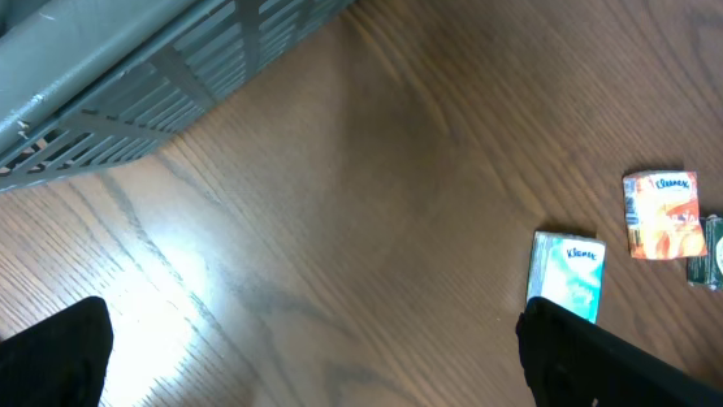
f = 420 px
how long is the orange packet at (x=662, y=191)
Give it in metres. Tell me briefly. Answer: Best guess, 0.073 m.
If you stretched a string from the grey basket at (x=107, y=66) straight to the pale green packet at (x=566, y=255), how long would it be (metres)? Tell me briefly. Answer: approx 0.363 m
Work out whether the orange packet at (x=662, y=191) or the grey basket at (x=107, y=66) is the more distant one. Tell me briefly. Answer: the orange packet
